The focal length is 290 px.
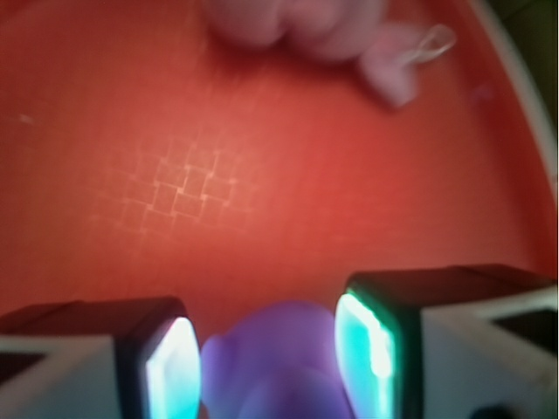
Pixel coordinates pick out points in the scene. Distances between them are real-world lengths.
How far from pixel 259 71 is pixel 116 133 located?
0.064 metres

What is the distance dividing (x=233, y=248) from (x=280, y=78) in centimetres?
7.6

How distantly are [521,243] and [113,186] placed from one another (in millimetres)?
197

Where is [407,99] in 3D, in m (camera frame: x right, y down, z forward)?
(0.067, -0.054, 0.132)

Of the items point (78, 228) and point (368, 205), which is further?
point (368, 205)

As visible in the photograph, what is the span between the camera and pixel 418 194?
0.433ft

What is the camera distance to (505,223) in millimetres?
140

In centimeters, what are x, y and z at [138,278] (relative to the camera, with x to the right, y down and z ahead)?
(-4.8, 2.5, 10.7)

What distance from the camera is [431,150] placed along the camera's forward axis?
0.135 meters

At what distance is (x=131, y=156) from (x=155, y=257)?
40 mm

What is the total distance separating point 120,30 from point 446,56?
0.155m

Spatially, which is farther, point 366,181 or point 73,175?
point 366,181

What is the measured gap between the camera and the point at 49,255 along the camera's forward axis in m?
0.102

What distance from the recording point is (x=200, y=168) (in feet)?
0.376

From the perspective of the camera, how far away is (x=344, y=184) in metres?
0.126

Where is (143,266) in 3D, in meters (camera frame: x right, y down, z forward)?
(-0.046, 0.020, 0.108)

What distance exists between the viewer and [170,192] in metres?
0.112

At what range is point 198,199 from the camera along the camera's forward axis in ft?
0.373

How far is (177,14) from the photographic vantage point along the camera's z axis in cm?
11.8

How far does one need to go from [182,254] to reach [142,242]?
15mm
